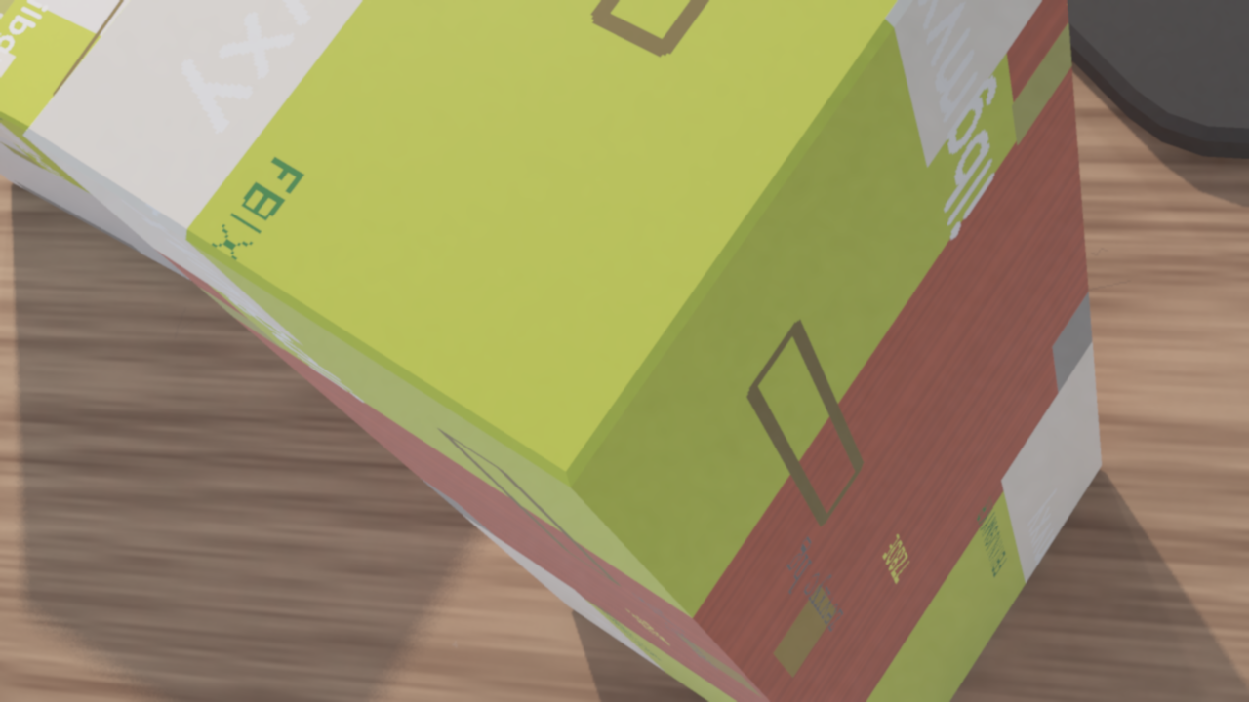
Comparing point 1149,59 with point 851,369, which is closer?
point 851,369

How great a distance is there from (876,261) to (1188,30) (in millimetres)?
185

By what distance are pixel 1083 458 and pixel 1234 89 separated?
78 millimetres

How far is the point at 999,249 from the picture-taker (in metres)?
0.209

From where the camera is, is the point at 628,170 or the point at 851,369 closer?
the point at 628,170

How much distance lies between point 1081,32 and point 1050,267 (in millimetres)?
127

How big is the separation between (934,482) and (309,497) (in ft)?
0.529

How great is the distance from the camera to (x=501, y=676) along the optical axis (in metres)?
0.336

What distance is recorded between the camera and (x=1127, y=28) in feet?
1.117

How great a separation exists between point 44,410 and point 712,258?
268 millimetres

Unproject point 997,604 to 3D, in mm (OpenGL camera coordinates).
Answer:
(62, -42, -306)

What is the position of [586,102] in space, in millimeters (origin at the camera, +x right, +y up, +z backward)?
(-3, 21, -158)

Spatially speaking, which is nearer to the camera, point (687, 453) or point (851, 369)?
point (687, 453)

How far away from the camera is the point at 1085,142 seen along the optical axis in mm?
345

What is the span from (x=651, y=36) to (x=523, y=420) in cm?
3.6

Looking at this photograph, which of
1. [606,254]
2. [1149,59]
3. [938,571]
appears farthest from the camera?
[1149,59]

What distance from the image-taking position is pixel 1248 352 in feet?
1.057

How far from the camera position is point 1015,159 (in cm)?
19.8

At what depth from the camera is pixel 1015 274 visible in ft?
0.718

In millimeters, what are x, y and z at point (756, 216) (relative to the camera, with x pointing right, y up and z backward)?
(11, 11, -150)

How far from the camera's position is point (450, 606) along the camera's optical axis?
34.3 cm

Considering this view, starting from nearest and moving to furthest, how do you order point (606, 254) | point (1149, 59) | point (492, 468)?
1. point (606, 254)
2. point (492, 468)
3. point (1149, 59)

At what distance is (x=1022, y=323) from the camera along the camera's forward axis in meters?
0.232
